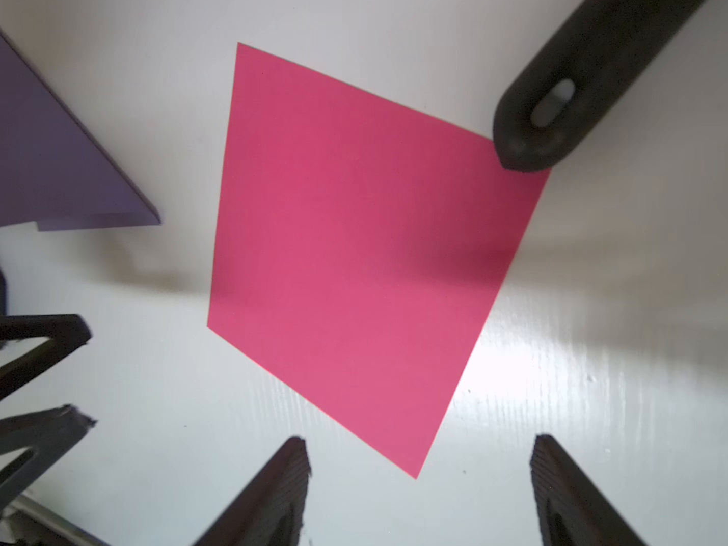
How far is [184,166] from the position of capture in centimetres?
18.7

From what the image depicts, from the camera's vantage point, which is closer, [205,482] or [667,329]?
[667,329]

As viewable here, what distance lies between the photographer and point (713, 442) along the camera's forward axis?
0.097 m

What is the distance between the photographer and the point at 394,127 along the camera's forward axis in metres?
0.127

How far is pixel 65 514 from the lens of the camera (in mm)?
409

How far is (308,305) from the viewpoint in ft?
0.551

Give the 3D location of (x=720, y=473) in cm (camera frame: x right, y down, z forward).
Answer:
(11.7, 6.2, 9.8)

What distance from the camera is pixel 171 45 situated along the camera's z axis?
0.172m

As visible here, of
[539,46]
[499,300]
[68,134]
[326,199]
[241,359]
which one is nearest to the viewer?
[539,46]

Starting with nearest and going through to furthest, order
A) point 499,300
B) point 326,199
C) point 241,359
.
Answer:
1. point 499,300
2. point 326,199
3. point 241,359

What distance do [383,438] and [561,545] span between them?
9.3 cm

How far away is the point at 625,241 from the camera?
0.320 feet

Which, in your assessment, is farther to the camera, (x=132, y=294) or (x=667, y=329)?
(x=132, y=294)

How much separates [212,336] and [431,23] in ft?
0.596

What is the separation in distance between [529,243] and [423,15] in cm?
8.1

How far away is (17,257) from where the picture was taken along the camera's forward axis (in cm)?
30.1

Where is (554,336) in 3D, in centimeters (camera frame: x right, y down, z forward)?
(6.9, 2.1, 11.5)

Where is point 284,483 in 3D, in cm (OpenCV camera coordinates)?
(-1.9, 4.9, 9.1)

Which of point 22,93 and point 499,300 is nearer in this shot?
point 499,300

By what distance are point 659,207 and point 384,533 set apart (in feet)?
0.605

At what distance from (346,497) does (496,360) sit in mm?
114

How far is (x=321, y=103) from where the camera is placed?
0.458 feet

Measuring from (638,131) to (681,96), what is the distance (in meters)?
0.013
